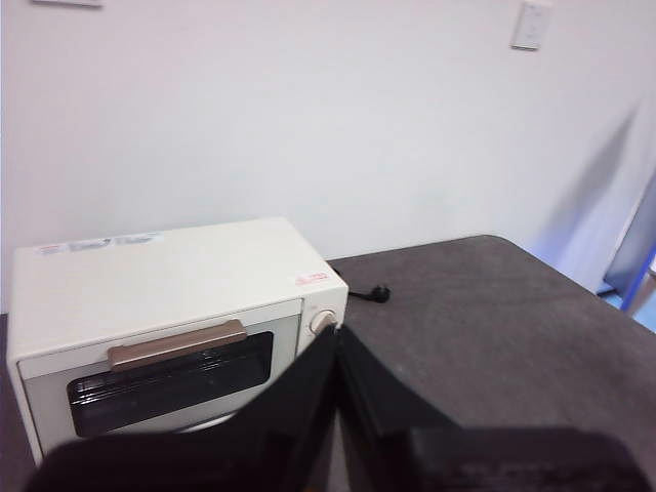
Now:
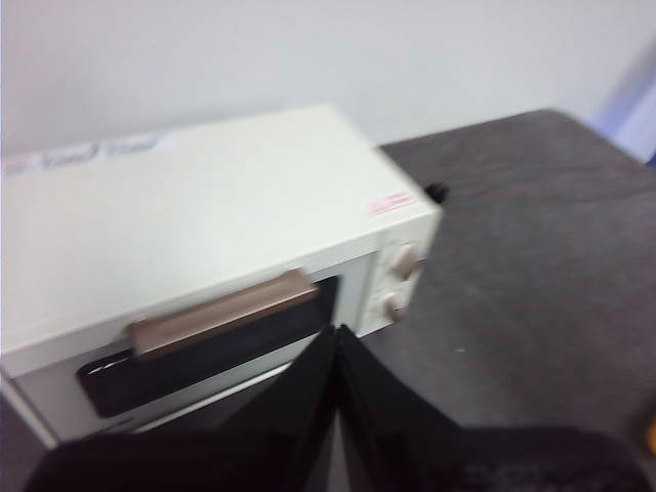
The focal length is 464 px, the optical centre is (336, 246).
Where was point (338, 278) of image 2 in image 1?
[272, 334]
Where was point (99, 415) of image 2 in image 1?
[78, 434]
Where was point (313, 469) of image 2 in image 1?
on the gripper
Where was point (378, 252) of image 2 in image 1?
[302, 315]
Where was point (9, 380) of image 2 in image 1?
[22, 382]
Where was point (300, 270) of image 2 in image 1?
[239, 321]
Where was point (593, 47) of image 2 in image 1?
[517, 186]
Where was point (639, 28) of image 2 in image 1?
[556, 171]
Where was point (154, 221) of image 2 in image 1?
[139, 285]
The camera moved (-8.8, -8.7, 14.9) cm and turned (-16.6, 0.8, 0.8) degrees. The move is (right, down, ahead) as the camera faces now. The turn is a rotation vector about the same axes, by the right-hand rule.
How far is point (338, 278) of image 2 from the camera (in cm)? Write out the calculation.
Same point in image 1: (272, 334)
Lens distortion: small
Without the rotation = (272, 334) rotated by (16.6, -0.8, -0.8) degrees = (266, 199)
Parallax in y = 199 − 278 = -79 px
Pixels from centre = 199 − 246 = -47 px
Depth = (focal length × move down − pixels from centre × move ahead) / parallax = (464 × (-8.7) − (-47) × 14.9) / (-79) = (-4036.8 − (-700.3)) / (-79) = -3336.5 / (-79) = 42.2 cm
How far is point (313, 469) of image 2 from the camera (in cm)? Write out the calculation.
Same point in image 1: it moves with the camera, so can't triangulate
Depth by eye ≈ 8.9 cm
